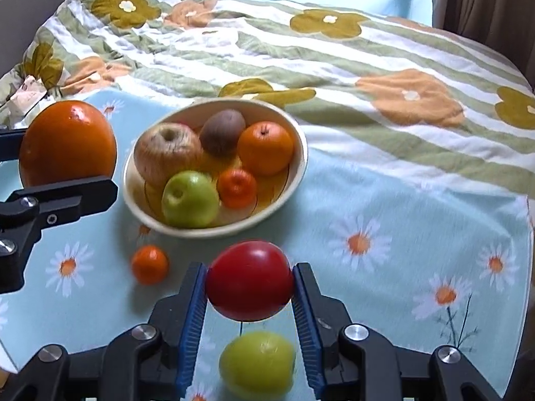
Using a camera frame where z increases straight out from the lens, is the z value of the red tomato near (250, 281) larger than that of the green apple near (189, 202)?
no
After a quarter turn clockwise of the image, which of the green fruit near (258, 363) or the red tomato near (250, 281) lies closer to the right edge?
the red tomato
In a depth visualization where nearer surfaces are drawn brighter, which would appear darker, the red tomato near (250, 281) or the green apple near (189, 202)?
the green apple
